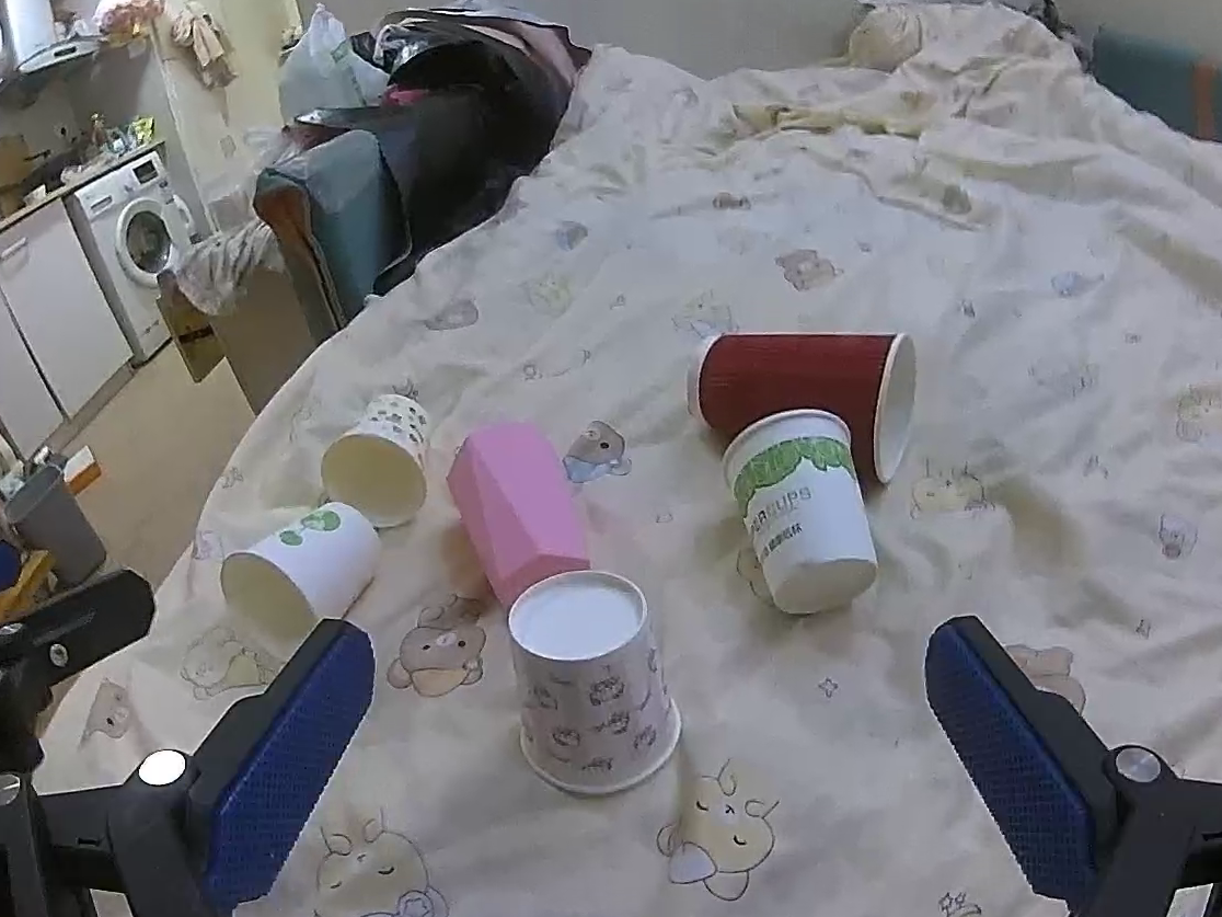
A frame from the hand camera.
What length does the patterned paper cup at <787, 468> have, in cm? Approx. 9.8 cm
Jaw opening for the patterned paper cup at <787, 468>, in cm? Approx. 5.7 cm
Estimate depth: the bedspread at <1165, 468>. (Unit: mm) Approx. 322 mm
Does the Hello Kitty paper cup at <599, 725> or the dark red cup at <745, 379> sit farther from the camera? The dark red cup
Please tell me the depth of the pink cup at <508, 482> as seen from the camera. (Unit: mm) Approx. 349 mm
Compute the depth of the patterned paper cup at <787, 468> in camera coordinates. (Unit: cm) Approx. 31.7 cm
